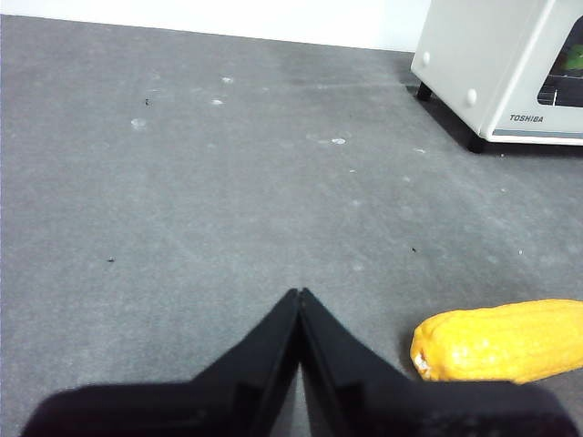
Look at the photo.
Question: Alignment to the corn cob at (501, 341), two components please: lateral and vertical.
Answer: Right 0.102 meters / down 0.061 meters

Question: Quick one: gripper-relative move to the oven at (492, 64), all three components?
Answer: Right 0.196 meters / up 0.071 meters / forward 0.348 meters

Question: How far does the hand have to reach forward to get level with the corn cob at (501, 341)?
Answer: 0.071 meters

